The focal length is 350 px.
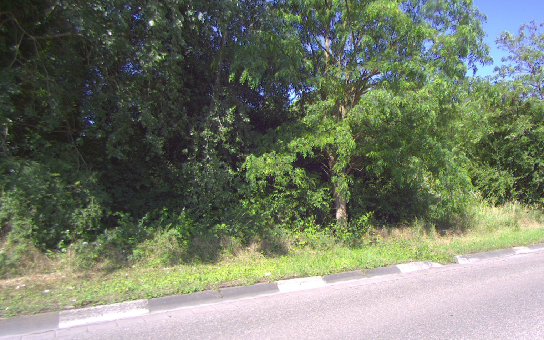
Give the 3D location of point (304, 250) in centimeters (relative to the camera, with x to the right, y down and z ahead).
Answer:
(84, 199, 889)

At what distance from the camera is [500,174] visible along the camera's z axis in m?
19.8

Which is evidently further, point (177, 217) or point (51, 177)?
point (177, 217)

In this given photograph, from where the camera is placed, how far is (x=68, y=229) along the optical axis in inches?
321

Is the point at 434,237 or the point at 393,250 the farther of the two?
the point at 434,237

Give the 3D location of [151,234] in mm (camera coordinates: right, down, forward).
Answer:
(-3023, 1581, 8994)

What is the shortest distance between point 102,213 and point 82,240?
2.49m

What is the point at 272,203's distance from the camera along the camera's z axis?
12.0m

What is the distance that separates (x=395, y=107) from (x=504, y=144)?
15.7 meters

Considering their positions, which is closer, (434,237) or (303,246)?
(303,246)

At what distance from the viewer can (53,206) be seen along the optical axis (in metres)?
7.93

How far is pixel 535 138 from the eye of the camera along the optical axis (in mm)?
19060

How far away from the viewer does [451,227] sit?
1264 cm

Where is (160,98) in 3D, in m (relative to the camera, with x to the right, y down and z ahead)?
(-3.37, -2.07, 11.08)

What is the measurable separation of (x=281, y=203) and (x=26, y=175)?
687cm

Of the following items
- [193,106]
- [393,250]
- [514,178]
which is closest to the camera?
[393,250]

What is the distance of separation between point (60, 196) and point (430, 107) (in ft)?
31.3

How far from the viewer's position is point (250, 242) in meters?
9.30

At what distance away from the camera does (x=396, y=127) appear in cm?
1265

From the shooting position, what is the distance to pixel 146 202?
12039 mm

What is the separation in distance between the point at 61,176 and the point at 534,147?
75.1ft

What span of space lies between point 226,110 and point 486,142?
709 inches

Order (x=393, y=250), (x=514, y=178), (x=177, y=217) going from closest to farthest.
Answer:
(x=393, y=250), (x=177, y=217), (x=514, y=178)
